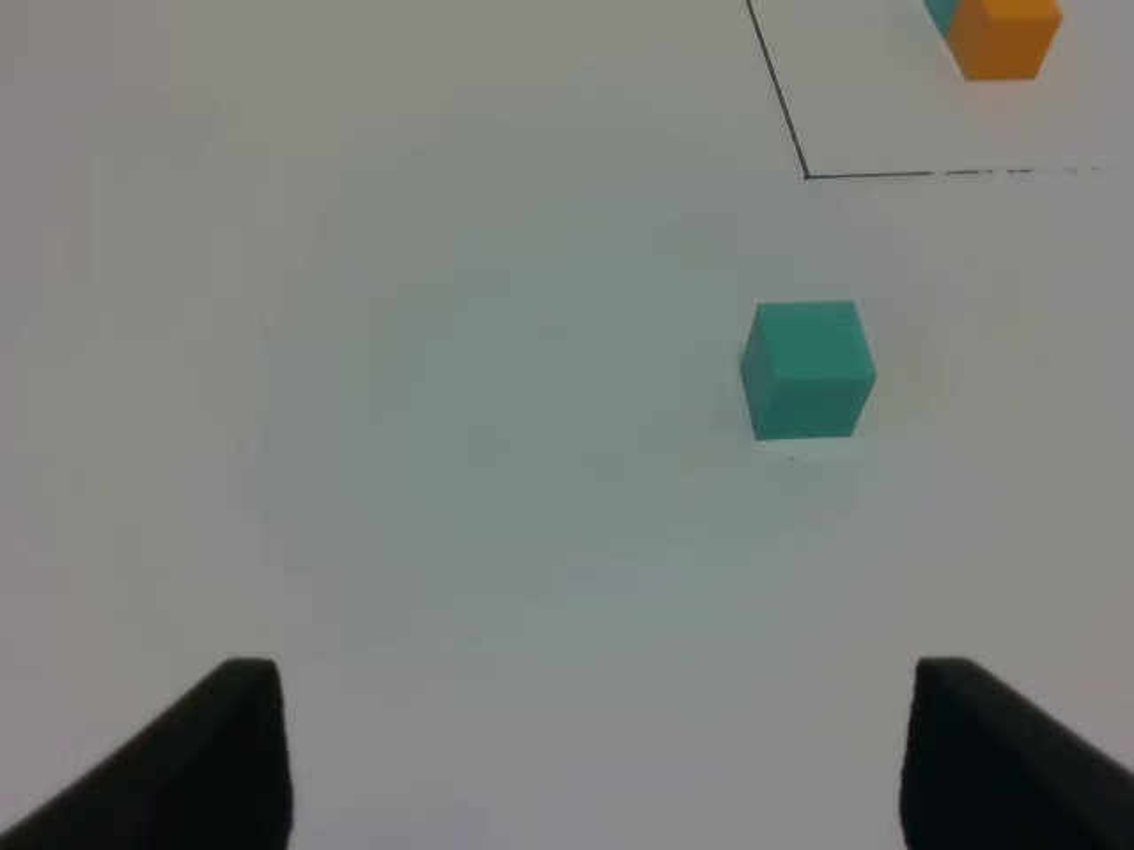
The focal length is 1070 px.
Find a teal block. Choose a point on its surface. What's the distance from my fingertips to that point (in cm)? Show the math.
Where the fingertips would meet: pixel (606, 693), depth ≈ 12.4 cm
Teal block: pixel (810, 370), depth ≈ 40.9 cm
Ahead = object depth - fingertip depth = 40.9 - 12.4 = 28.5 cm
Right of the fingertips ≈ 8.5 cm
Down from the fingertips ≈ -5.3 cm
Distance = √(ahead² + right² + down²) = √(28.5² + 8.5² + (-5.3)²) = 30.2 cm
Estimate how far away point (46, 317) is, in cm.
44.9
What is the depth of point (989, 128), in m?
0.576
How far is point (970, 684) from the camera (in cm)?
12.1
